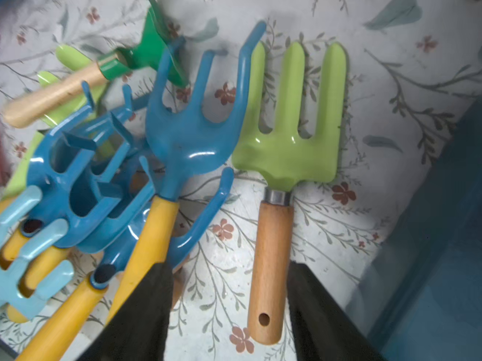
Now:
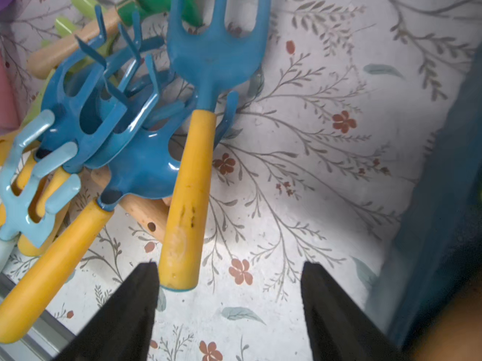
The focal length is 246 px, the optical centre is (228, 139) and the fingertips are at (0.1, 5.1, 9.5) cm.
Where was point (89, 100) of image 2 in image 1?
[79, 178]
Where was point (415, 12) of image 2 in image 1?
[413, 85]
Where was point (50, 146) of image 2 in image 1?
[39, 216]
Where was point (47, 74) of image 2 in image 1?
[30, 125]
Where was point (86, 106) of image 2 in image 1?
[76, 183]
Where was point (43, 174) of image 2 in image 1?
[31, 256]
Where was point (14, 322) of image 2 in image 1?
out of view
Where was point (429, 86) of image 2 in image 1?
[428, 162]
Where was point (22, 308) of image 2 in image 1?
out of view
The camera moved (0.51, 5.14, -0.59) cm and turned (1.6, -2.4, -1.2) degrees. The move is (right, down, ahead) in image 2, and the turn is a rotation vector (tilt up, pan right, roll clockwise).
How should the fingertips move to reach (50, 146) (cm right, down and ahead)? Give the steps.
Same point in image 1: (39, 216)
Lens distortion: small
Corrected for the turn = (39, 216) rotated by (-1.6, 2.4, 1.2) degrees = (52, 217)
Shift in y = 217 - 146 = 71 px
Pixels from centre = 217 - 139 = 78 px
Depth = (focal length * move down - pixels from centre * move ahead) / shift = (246 * 5.14 - 78 * (-0.59)) / 71 = (1264.44 - (-46.02)) / 71 = 1310.46 / 71 = 18.5 cm
Right of the camera = (x - centre x) * depth / focal length = (50 - 228) * 18.5 / 246 = -13.4 cm
Down from the camera = (y - centre y) * depth / focal length = (146 - 139) * 18.5 / 246 = 0.5 cm
Offset = (right, down, depth) - fingertips = (-13.4, 0.5, 18.5) - (0.1, 5.1, 9.5) = (-13.5, -4.6, 9.0) cm
Between the fingers? no
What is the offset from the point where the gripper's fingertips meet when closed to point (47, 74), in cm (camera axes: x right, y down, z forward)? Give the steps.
Same point in image 1: (30, 125)
Lens distortion: small
Corrected for the turn = (30, 125) rotated by (-1.6, 2.4, 1.2) degrees = (47, 128)
Shift in y = 128 - 74 = 54 px
Pixels from centre = 128 - 139 = -11 px
Depth = (focal length * move down - pixels from centre * move ahead) / shift = (246 * 5.14 - (-11) * (-0.59)) / 54 = (1264.44 - 6.49) / 54 = 1257.95 / 54 = 23.3 cm
Right of the camera ~ -17.2 cm
Down from the camera ~ -5.7 cm
Offset = (right, down, depth) - fingertips = (-17.2, -5.7, 23.3) - (0.1, 5.1, 9.5) = (-17.3, -10.8, 13.8) cm
Between the fingers? no
